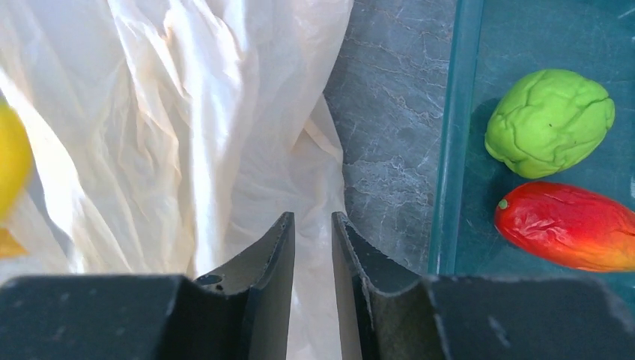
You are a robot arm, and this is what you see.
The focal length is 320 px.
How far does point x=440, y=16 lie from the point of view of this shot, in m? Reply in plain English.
Measured from the camera, point x=440, y=16 is 0.267 m away.

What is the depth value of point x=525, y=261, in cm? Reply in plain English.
From the viewpoint of this photo, point x=525, y=261 is 25.7 cm away.

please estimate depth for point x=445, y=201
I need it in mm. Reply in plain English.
The depth of point x=445, y=201 is 180 mm.

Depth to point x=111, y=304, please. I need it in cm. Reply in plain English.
Point x=111, y=304 sits 3.2 cm from the camera.

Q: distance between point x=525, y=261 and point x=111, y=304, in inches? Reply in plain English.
The 3D distance between point x=525, y=261 and point x=111, y=304 comes to 11.7 in.

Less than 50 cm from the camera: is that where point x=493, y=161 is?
Yes

